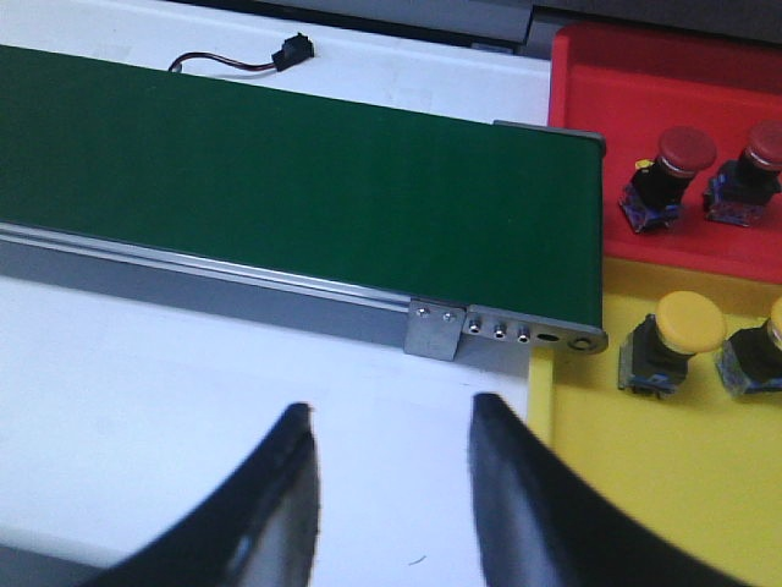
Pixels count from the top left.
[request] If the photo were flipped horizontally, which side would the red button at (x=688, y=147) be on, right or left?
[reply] left
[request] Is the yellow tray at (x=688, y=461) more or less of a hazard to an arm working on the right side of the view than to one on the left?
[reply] more
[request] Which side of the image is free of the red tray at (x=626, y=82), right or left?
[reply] left
